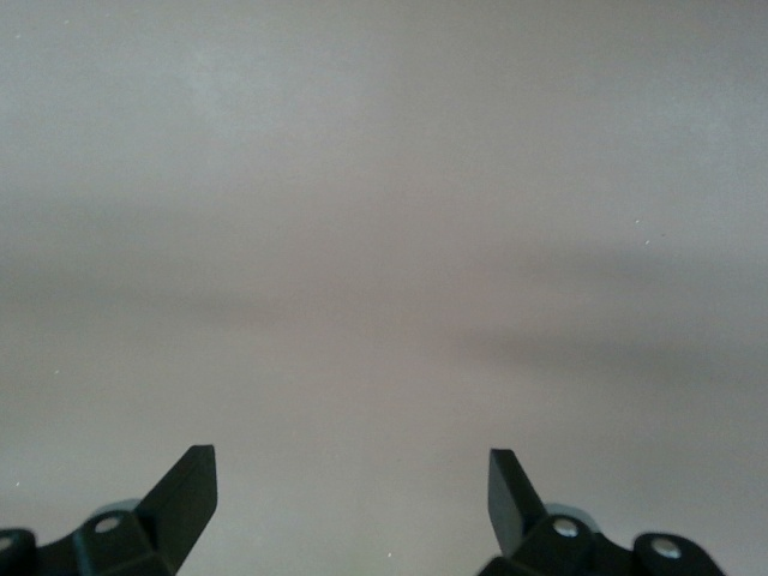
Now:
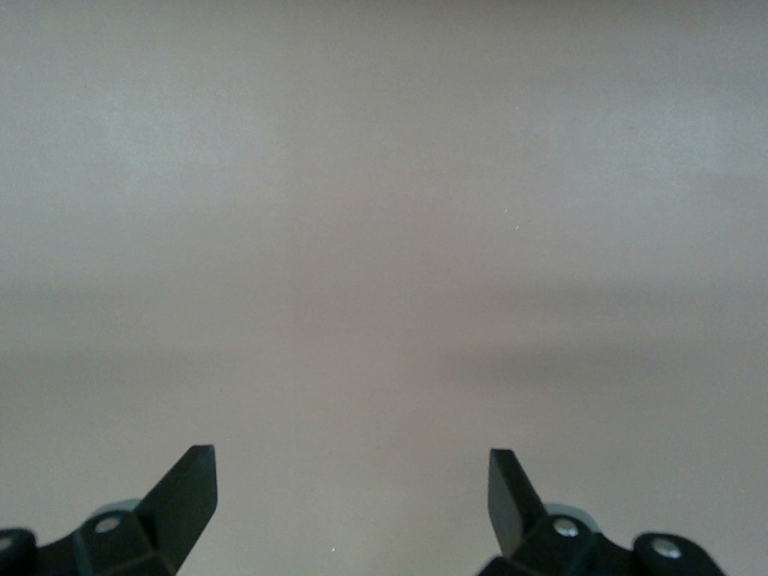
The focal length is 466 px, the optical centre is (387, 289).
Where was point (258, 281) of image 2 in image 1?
[343, 273]
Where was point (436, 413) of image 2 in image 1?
[519, 435]
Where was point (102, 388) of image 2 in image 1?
[170, 365]
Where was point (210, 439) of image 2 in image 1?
[275, 430]
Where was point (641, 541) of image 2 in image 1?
on the gripper
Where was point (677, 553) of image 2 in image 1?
on the gripper
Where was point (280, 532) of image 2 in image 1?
[336, 530]
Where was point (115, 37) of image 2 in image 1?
out of view
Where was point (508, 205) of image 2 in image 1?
[642, 216]
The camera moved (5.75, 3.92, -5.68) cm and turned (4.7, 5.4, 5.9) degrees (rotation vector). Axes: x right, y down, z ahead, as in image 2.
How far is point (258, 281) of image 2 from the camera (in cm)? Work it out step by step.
In image 1: (343, 273)
Lens distortion: small
With the camera's turn undone = (343, 273) rotated by (-4.7, -5.4, -5.9) degrees = (299, 318)
Shift in x = 299 − 258 = 41 px
Pixels from centre = 299 − 387 = -88 px
Depth = (focal length × move right − pixels from centre × move ahead) ÷ shift = (466 × 5.75 − (-88) × (-5.68)) ÷ 41 = (2679.5 − 499.84) ÷ 41 = 2179.66 ÷ 41 = 53.2 cm
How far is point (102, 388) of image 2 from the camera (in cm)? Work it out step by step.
In image 1: (170, 365)
Lens distortion: small
With the camera's turn undone = (170, 365) rotated by (-4.7, -5.4, -5.9) degrees = (121, 436)
Shift in y = 436 − 388 = 48 px
Pixels from centre = 436 − 289 = 147 px
Depth = (focal length × move down − pixels from centre × move ahead) ÷ shift = (466 × 3.92 − 147 × (-5.68)) ÷ 48 = (1826.72 − (-834.96)) ÷ 48 = 2661.68 ÷ 48 = 55.5 cm
